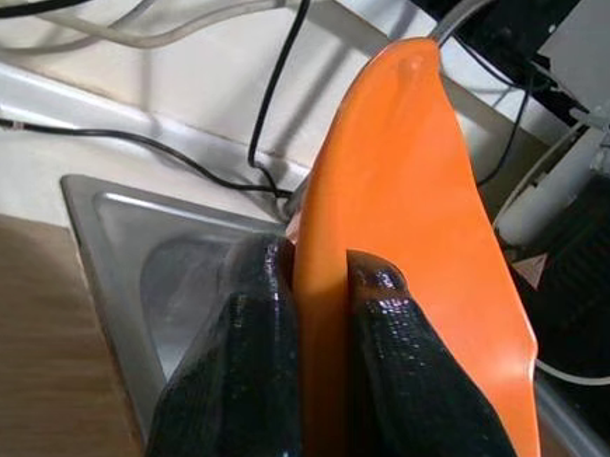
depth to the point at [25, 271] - 0.315 metres
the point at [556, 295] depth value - 0.706 metres
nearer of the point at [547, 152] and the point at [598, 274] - the point at [598, 274]
